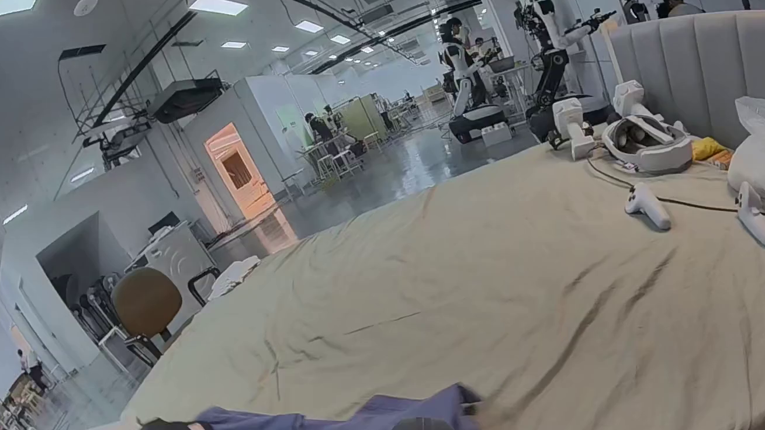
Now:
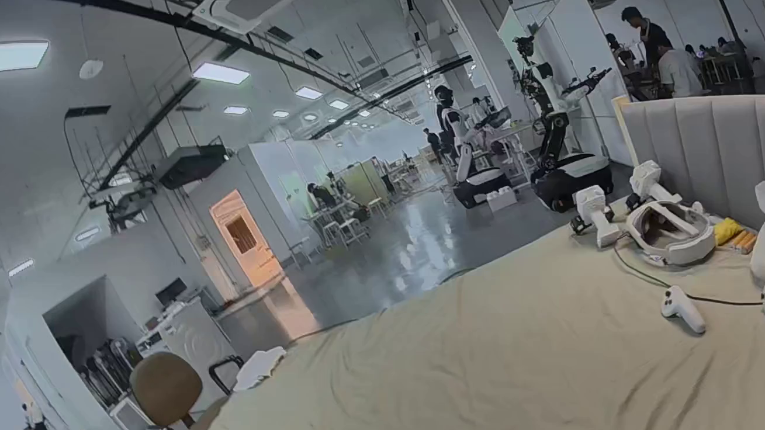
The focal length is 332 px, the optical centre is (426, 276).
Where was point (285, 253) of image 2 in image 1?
[279, 186]
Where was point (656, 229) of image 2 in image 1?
[634, 144]
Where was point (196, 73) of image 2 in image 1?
[193, 5]
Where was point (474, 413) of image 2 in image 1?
[417, 293]
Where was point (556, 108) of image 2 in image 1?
[555, 45]
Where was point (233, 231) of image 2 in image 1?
[228, 166]
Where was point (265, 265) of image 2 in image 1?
[259, 199]
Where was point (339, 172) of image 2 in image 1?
[337, 106]
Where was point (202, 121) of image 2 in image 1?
[199, 55]
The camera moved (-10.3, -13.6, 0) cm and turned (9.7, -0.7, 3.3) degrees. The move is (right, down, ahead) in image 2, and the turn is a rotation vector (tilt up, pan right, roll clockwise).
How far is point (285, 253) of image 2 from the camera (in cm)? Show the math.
In image 1: (279, 186)
Lens distortion: too large to triangulate
Depth by eye ~ 730.1 cm
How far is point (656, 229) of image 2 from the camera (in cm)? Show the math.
In image 1: (634, 144)
Lens distortion: too large to triangulate
Depth by eye ~ 82.9 cm
